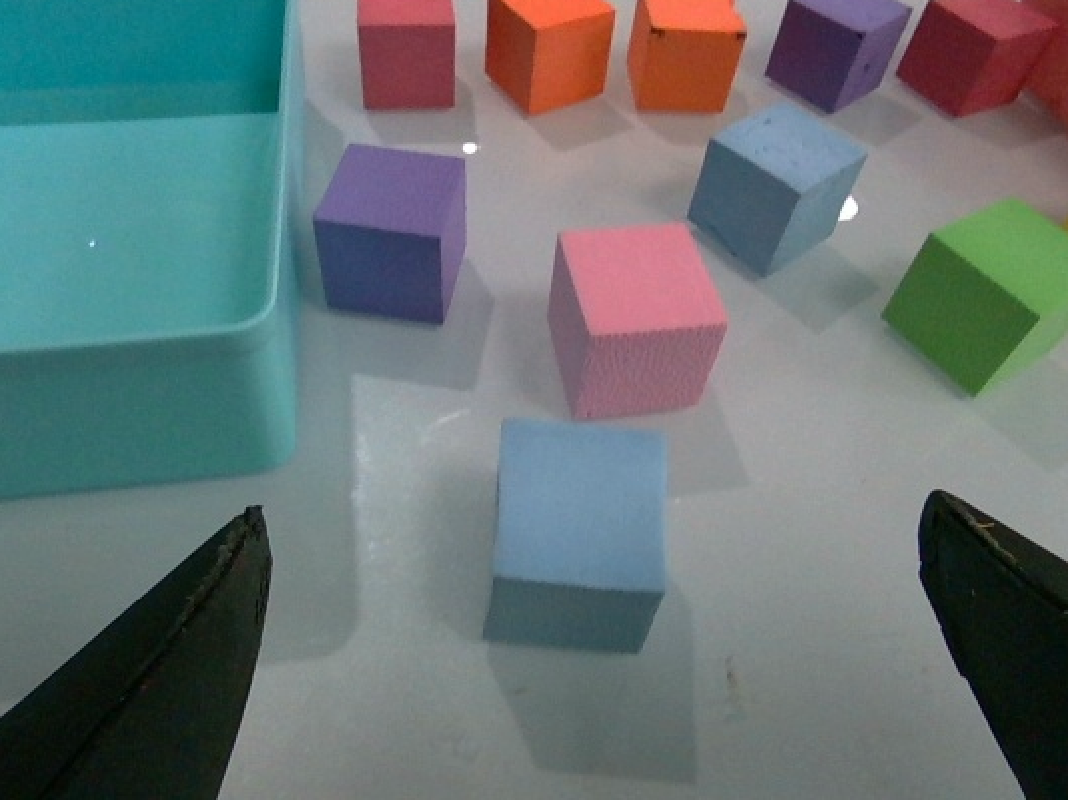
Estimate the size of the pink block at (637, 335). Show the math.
Physical size: about 8.2 cm
Endpoints: (629, 228), (644, 411)
Apparent size = sqrt((644 - 629)^2 + (411 - 228)^2) = 184 px
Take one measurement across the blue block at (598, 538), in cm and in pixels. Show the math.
Physical size: about 5.4 cm
Endpoints: (497, 529), (664, 544)
Apparent size = sqrt((664 - 497)^2 + (544 - 529)^2) = 168 px
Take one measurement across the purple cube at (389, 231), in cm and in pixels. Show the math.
Physical size: about 7.8 cm
Endpoints: (378, 313), (400, 151)
Apparent size = sqrt((400 - 378)^2 + (313 - 151)^2) = 163 px
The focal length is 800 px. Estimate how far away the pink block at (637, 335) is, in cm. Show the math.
Depth = focal length * physical size / apparent size = 800 * 8.2 / 184 = 35.7 cm
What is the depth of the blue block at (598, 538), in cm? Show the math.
Depth = focal length * physical size / apparent size = 800 * 5.4 / 168 = 25.7 cm
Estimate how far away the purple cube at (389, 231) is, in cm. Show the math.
Depth = focal length * physical size / apparent size = 800 * 7.8 / 163 = 38.3 cm
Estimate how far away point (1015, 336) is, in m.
0.35
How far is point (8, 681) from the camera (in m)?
0.28
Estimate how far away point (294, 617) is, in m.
0.30
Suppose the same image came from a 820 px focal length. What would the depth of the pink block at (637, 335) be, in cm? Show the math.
Depth = focal length * physical size / apparent size = 820 * 8.2 / 184 = 36.5 cm
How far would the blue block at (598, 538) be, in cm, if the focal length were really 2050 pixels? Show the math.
Depth = focal length * physical size / apparent size = 2050 * 5.4 / 168 = 65.9 cm
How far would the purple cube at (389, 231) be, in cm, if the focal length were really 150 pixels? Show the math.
Depth = focal length * physical size / apparent size = 150 * 7.8 / 163 = 7.2 cm
